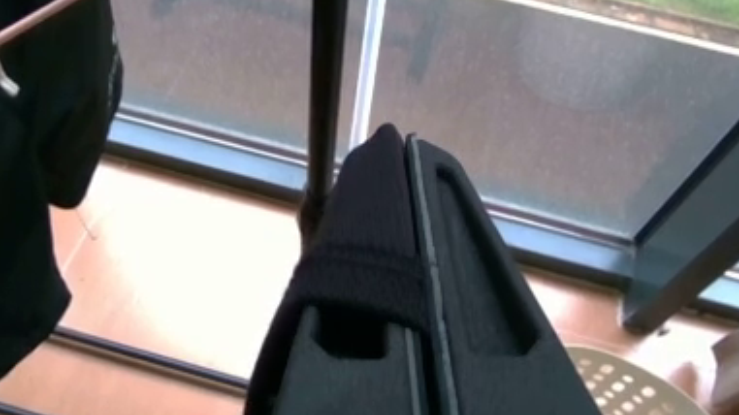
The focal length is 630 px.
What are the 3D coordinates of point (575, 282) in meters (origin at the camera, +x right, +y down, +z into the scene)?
(0.457, 0.165, 1.408)

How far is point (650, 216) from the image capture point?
133.8cm

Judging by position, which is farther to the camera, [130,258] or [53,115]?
[130,258]

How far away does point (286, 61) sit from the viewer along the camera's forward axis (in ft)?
4.007

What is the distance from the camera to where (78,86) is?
607mm

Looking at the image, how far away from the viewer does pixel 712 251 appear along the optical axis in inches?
42.62

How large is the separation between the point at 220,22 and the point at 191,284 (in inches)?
21.04

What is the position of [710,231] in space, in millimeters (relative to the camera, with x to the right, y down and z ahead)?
(587, 41, 1089)

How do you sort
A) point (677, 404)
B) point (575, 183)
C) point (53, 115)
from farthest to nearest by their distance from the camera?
1. point (575, 183)
2. point (677, 404)
3. point (53, 115)

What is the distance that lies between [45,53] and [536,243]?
1.083 meters

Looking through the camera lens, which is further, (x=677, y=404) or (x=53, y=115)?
(x=677, y=404)

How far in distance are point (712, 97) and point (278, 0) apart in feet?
2.491

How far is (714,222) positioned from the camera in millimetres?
1082

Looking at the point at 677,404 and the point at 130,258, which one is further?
the point at 130,258

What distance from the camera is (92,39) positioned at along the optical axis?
1.993ft

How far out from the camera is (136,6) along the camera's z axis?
119.4cm

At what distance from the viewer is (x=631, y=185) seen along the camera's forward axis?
4.188ft

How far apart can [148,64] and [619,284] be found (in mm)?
1131

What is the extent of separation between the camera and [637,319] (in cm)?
132.3

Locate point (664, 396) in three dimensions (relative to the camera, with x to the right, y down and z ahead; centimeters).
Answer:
(45.0, 28.9, 97.3)

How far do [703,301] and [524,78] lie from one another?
672 millimetres

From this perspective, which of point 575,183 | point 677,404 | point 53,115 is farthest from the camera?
point 575,183

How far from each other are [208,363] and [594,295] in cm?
83.4
